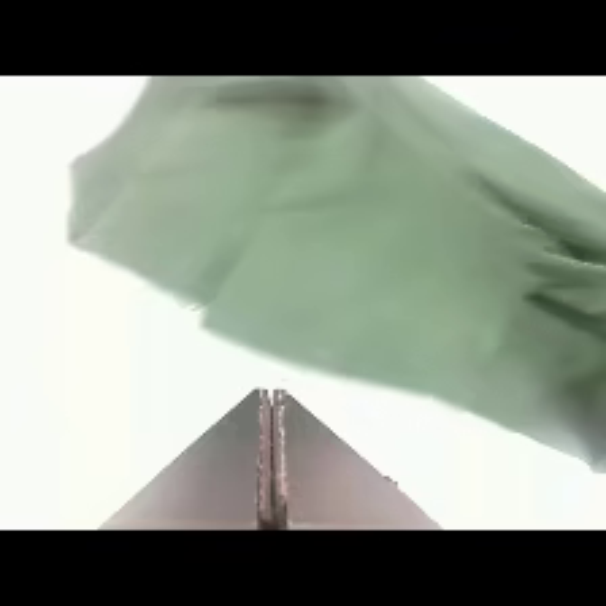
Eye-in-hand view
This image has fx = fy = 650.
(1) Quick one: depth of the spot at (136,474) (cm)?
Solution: around 35.1 centimeters
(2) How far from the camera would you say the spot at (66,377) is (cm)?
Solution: around 33.3 centimeters
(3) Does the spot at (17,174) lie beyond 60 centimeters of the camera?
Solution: no
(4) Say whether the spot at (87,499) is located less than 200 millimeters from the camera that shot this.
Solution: no
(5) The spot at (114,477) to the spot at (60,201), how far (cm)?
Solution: around 14.7 centimeters
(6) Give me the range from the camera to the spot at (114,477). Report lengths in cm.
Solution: around 34.7 centimeters
